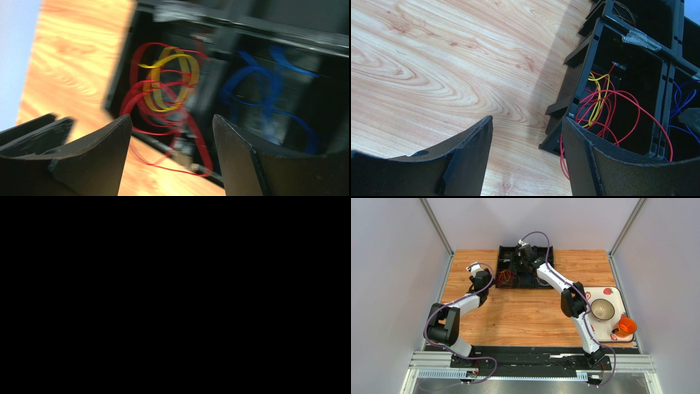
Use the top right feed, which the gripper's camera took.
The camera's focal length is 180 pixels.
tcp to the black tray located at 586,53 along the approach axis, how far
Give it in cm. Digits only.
9.7
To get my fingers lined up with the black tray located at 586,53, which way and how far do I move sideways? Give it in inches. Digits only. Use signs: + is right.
+2.8
